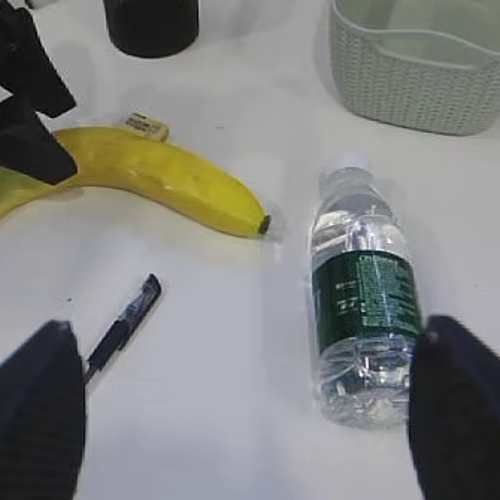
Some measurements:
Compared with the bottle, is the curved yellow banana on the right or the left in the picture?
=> left
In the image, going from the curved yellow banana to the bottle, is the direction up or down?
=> down
